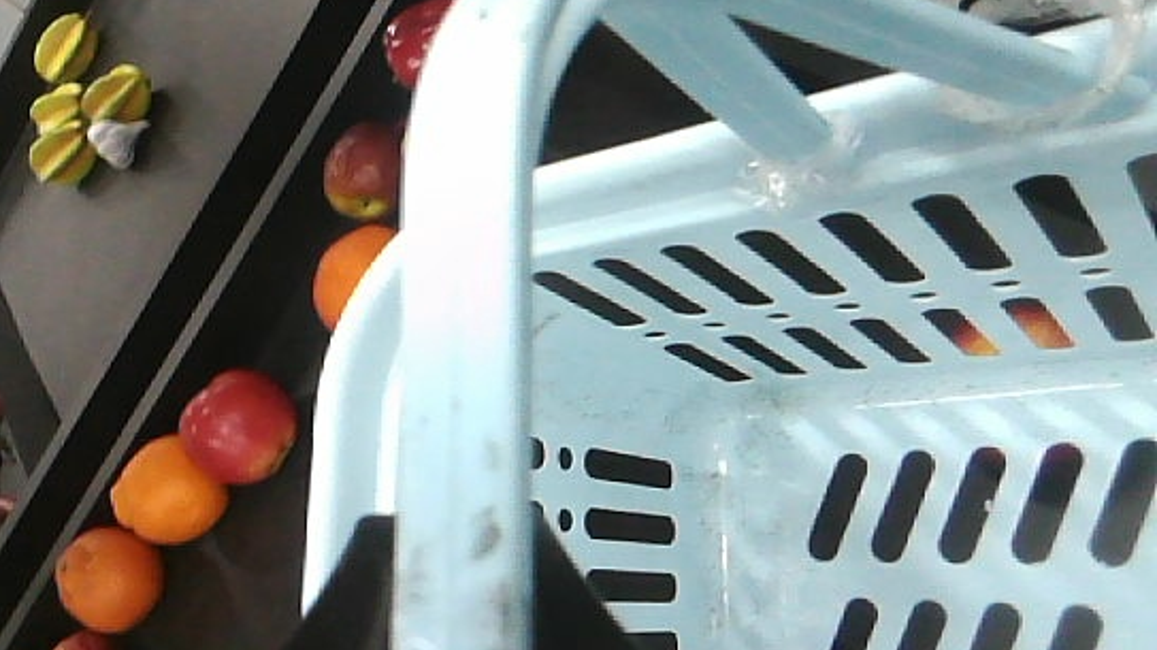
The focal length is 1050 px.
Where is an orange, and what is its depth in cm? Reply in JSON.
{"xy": [165, 497], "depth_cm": 89.2}
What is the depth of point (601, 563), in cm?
29.2
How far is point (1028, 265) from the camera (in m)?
0.222
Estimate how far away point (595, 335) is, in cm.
27.0
